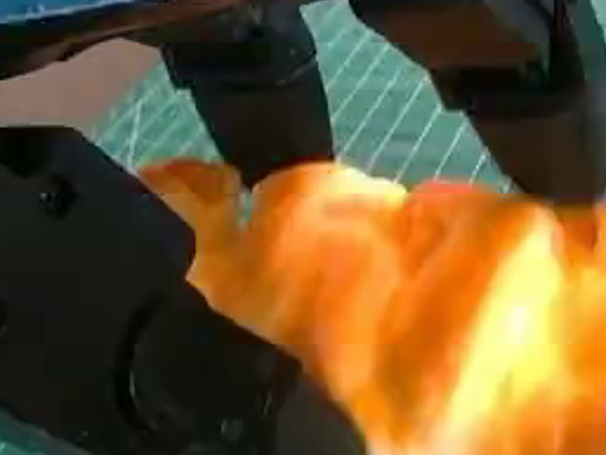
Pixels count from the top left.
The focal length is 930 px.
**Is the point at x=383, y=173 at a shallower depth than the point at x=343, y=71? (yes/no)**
yes

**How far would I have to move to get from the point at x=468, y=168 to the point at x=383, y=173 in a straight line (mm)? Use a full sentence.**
The real-world distance between the point at x=468, y=168 and the point at x=383, y=173 is approximately 22 millimetres.

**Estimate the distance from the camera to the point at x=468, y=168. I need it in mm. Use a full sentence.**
In camera coordinates, the point at x=468, y=168 has a depth of 230 millimetres.

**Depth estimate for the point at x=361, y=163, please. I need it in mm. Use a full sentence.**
The z-distance from the camera to the point at x=361, y=163 is 241 millimetres.

